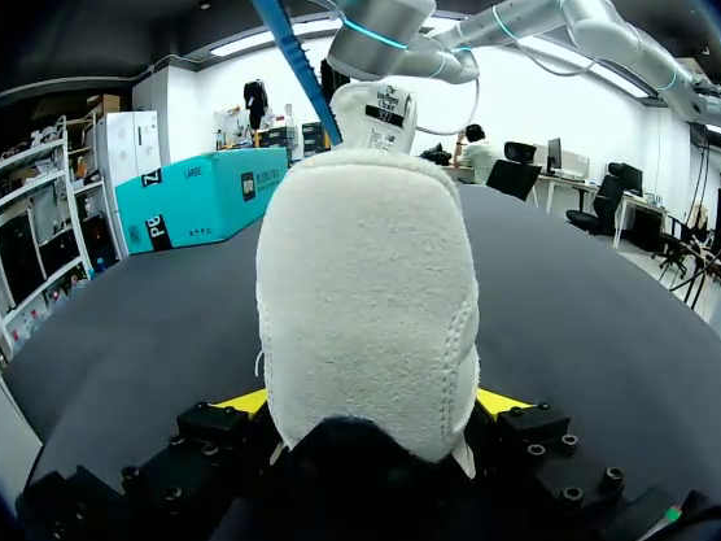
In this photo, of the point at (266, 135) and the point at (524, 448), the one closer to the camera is the point at (524, 448).
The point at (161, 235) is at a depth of 17 in.
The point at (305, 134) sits 102 in from the camera.
